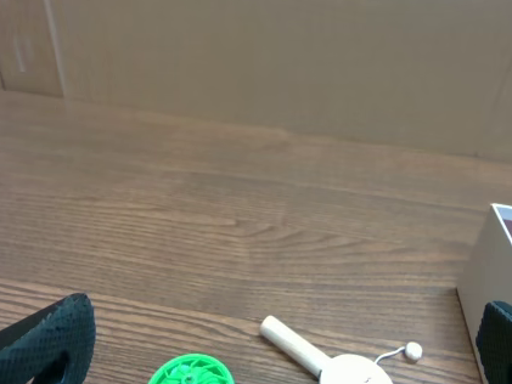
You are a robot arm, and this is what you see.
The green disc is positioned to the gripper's left.
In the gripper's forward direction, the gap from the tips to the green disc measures 8.8 centimetres.
